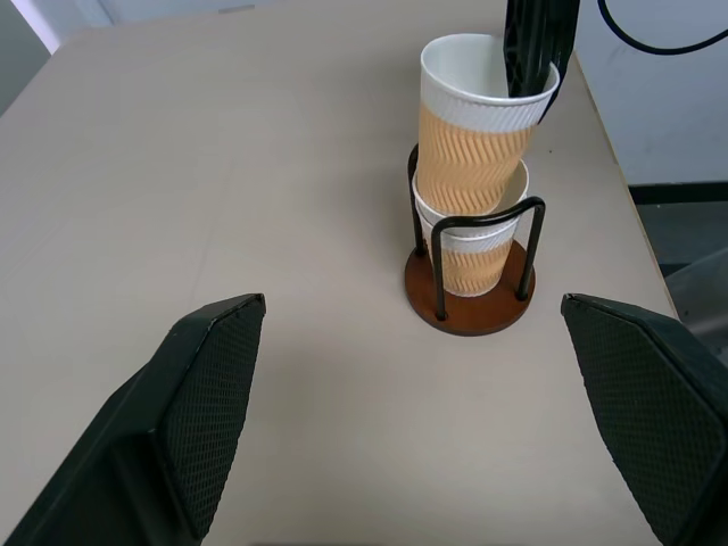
Operator: Of the spot at <208, 187> and the spot at <212, 371>, which has the smaller depth?
(A) the spot at <208, 187> (B) the spot at <212, 371>
Robot: B
Operator: Using depth, how far is the spot at <640, 405> from the spot at <208, 187>?
(A) 17.8 inches (B) 8.3 inches (C) 12.2 inches
Robot: A
Operator: Tell me how far into the scene the spot at <629, 234> sits, measured from the camera.
(A) 9.4 inches (B) 14.3 inches
Robot: B
Operator: What's the camera-distance offset of the spot at <478, 339> beyond the spot at <640, 405>?
(A) 27.6 inches (B) 16.6 inches (C) 10.0 inches
Robot: C
Operator: What is the depth value of the spot at <503, 147>?
(A) 4.5 inches (B) 2.3 inches (C) 9.0 inches (D) 1.1 inches
Robot: C
Operator: How far into the scene is the spot at <452, 104>, counting from the camera?
(A) 59.0 inches (B) 30.9 inches (C) 16.2 inches (D) 8.5 inches
Robot: D
Operator: Any idea how far the spot at <212, 371> is from the spot at <503, 147>?
(A) 11.7 inches (B) 5.3 inches (C) 7.9 inches (D) 3.6 inches
Robot: C
